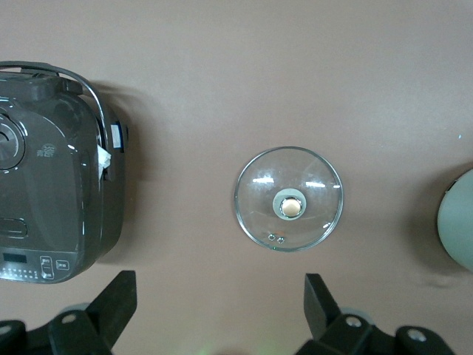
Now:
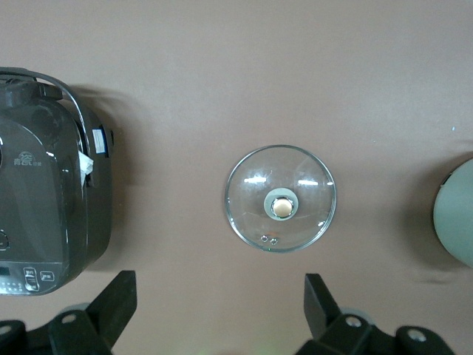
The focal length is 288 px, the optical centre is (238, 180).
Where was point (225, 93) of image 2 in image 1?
[239, 94]
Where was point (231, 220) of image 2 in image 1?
[240, 218]
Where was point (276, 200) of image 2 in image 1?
[284, 200]
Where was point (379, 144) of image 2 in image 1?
[387, 149]
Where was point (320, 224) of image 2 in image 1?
[326, 225]
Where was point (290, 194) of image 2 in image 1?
[298, 194]
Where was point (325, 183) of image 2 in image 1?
[332, 186]
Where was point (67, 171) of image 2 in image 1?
[85, 164]
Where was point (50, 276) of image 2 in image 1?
[65, 265]
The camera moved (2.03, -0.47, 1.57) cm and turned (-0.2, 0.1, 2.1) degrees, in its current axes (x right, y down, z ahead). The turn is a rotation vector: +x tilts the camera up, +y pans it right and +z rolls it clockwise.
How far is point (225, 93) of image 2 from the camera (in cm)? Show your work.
Match in image 1: (239, 94)
Lens distortion: small
Corrected for the turn = (239, 94) rotated by (0.2, -0.1, -2.1) degrees = (235, 93)
Shift in x = 235 − 225 = 10 px
Pixels from centre = 235 − 238 = -3 px
Depth = (focal length × move right − pixels from centre × move ahead) / shift = (288 × 2.03 − (-3) × 1.57) / 10 = (584.64 − (-4.71)) / 10 = 589.35 / 10 = 58.9 cm
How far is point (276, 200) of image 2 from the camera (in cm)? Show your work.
Match in image 1: (284, 200)
Lens distortion: small
Corrected for the turn = (284, 200) rotated by (0.2, -0.1, -2.1) degrees = (284, 197)
Shift in x = 284 − 276 = 8 px, too small to triangulate
Depth by eye ≈ 57.5 cm
